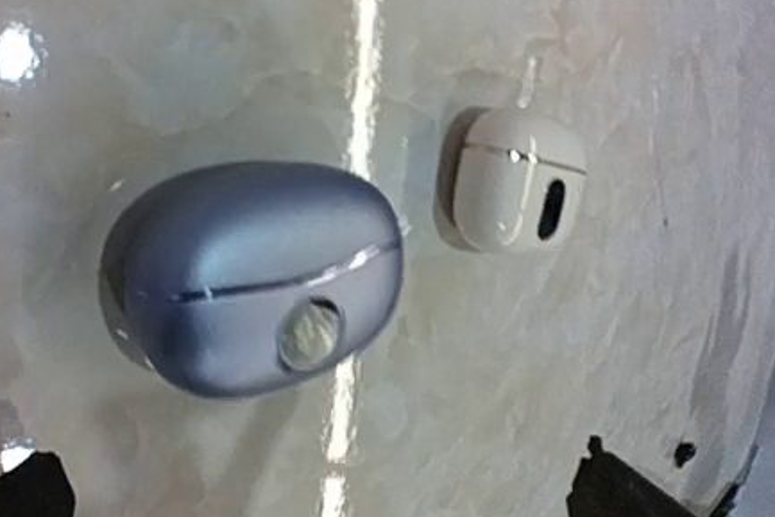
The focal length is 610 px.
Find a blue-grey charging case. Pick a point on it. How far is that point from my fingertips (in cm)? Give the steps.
Where the fingertips would meet: pixel (318, 498), depth ≈ 9.3 cm
Blue-grey charging case: pixel (240, 253), depth ≈ 10.9 cm
Ahead = object depth - fingertip depth = 10.9 - 9.3 = 1.6 cm
Right of the fingertips ≈ -1.4 cm
Down from the fingertips ≈ -4.0 cm
Distance = sqrt(ahead^2 + right^2 + down^2) = sqrt(1.6^2 + (-1.4)^2 + (-4.0)^2) = 4.5 cm
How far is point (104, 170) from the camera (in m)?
0.119
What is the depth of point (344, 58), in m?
0.151
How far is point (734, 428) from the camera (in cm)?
54.7
